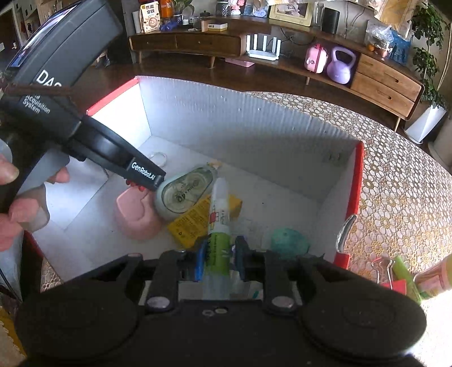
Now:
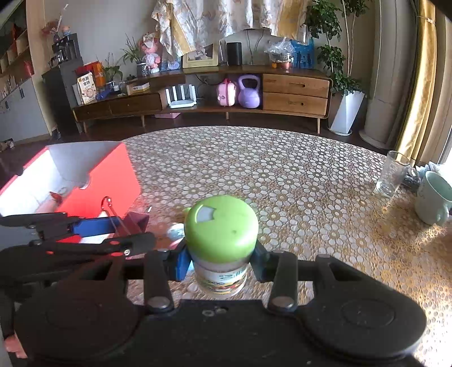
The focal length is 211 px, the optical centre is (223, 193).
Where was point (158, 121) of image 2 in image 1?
[228, 67]
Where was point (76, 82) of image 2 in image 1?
[139, 9]
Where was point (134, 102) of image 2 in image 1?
[207, 40]
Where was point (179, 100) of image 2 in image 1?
[258, 50]
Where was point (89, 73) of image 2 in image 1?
[155, 2]
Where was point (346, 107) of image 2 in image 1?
[428, 118]
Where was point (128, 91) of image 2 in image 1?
[203, 27]
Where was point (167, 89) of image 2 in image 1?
[248, 35]
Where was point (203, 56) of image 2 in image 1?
[294, 12]
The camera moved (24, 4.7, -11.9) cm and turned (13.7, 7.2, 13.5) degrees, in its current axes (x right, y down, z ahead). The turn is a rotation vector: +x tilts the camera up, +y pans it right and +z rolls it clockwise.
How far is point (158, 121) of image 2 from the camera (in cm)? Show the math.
Same point in image 1: (228, 67)
Lens distortion: too large to triangulate
Depth ≈ 175.5 cm
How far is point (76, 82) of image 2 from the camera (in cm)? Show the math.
Same point in image 1: (139, 9)
Lens distortion: too large to triangulate
Depth ≈ 152.9 cm
